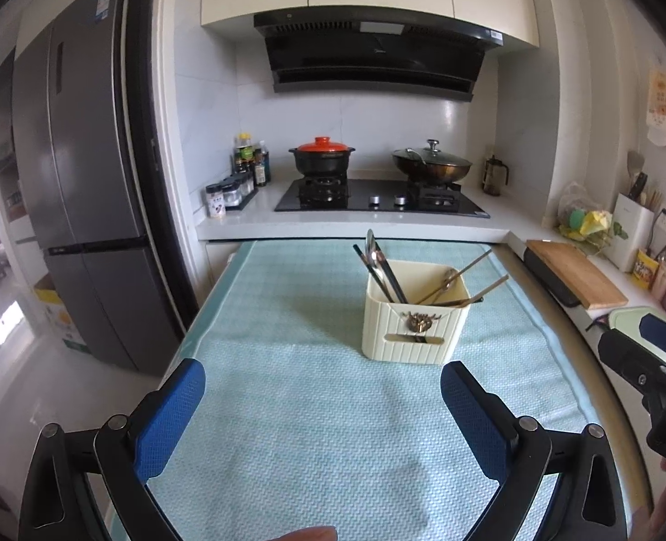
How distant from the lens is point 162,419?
69 millimetres

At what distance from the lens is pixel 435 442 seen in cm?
32.1

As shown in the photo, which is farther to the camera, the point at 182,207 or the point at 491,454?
the point at 182,207

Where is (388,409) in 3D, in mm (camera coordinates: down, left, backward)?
(204, -84, -376)

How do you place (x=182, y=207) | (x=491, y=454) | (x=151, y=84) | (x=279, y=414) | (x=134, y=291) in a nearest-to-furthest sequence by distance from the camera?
(x=491, y=454) → (x=279, y=414) → (x=151, y=84) → (x=182, y=207) → (x=134, y=291)

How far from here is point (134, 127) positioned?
591 millimetres

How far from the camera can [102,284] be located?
0.904 metres

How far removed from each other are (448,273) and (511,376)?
0.226 metres

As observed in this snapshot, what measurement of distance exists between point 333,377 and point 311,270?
324mm

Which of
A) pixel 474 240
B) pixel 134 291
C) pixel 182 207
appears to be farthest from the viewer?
pixel 134 291

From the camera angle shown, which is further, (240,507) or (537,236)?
(537,236)

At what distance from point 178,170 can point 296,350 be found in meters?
0.621

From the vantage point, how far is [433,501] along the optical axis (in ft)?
0.799

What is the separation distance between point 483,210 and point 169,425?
112.6 centimetres

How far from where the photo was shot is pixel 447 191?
989mm

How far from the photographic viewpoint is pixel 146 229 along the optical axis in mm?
769

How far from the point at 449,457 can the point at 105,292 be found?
4.315ft

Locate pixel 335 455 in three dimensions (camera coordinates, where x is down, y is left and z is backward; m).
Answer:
(0.243, -0.006, -0.313)

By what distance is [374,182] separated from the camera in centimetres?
121.9

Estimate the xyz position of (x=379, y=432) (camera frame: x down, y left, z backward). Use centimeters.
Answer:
(22.5, -6.7, -34.4)

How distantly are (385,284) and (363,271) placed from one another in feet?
0.679

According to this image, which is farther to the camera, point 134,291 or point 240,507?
point 134,291

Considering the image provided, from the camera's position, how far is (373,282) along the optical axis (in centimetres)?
45.7
